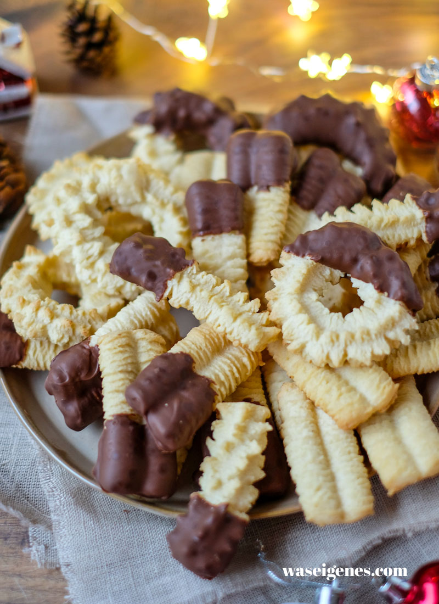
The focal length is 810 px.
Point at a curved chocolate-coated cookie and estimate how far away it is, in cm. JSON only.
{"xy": [360, 258], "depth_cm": 29.1}
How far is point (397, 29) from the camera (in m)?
0.492
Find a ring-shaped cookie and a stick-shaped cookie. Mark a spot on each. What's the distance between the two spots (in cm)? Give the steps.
Ring-shaped cookie: pixel (93, 210), depth ≈ 33.6 cm
Stick-shaped cookie: pixel (223, 490), depth ≈ 27.7 cm
Gap across the image ≈ 11.6 cm
Depth gap = 33.6 − 27.7 = 5.9 cm
Straight-line distance = √(gap across the image² + depth gap²) = √(11.6² + 5.9²) = 13.0 cm
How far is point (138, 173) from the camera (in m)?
0.337
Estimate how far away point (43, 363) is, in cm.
32.2
